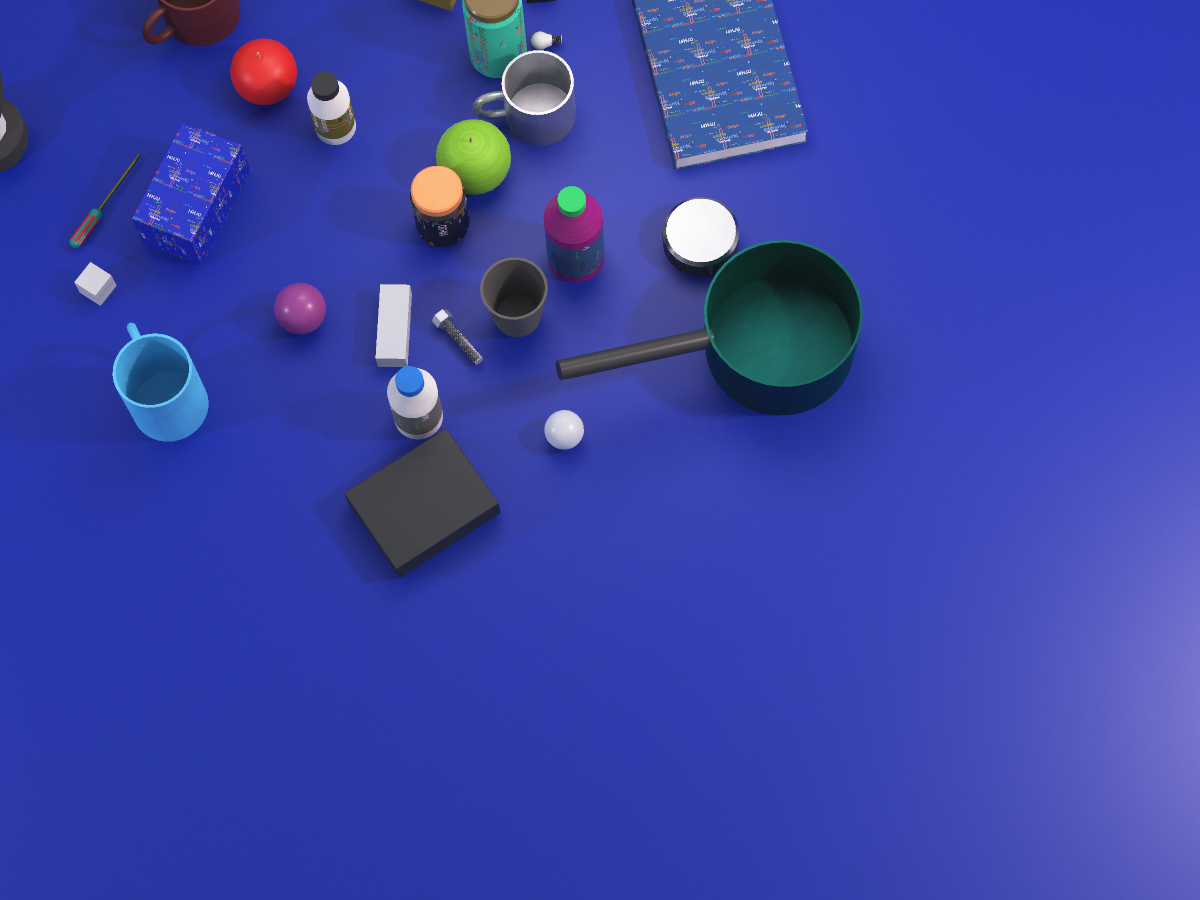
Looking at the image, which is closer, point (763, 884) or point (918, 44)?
point (763, 884)

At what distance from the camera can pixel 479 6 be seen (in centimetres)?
285.1

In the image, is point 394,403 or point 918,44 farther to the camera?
point 918,44

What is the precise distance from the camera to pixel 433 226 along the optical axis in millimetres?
2854

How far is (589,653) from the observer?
275.1cm

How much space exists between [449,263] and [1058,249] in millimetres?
681

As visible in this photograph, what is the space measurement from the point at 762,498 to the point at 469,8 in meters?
0.628

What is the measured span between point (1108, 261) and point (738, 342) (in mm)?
425

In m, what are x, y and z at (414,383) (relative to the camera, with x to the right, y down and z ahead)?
(-0.196, -0.070, 2.736)

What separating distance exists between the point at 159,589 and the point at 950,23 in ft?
3.635

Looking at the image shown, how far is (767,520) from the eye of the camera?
279.6 cm

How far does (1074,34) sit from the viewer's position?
117.44 inches

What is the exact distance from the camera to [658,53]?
295.6cm

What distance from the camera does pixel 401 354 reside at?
2.842 m

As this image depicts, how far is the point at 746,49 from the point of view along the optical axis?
2955 millimetres

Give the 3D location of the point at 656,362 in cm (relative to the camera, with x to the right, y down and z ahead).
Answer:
(6.2, -9.7, 285.9)
